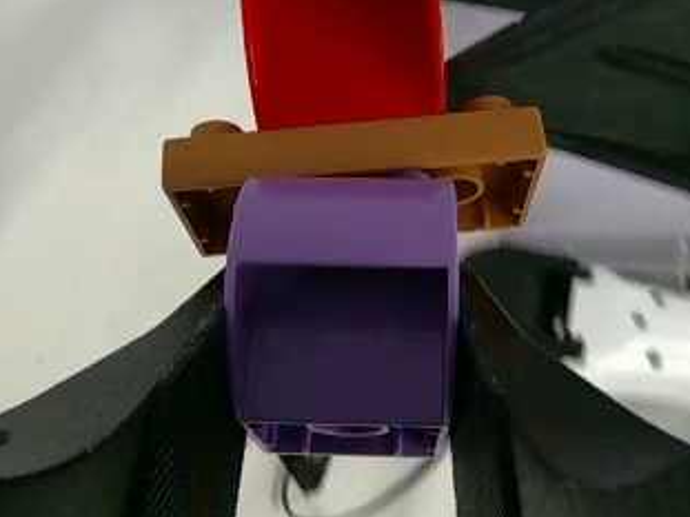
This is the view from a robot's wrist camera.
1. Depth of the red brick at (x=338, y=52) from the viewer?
The red brick at (x=338, y=52) sits about 13.5 centimetres away.
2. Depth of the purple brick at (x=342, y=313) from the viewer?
The purple brick at (x=342, y=313) sits about 11.6 centimetres away.
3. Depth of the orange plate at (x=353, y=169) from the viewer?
The orange plate at (x=353, y=169) sits about 13.1 centimetres away.
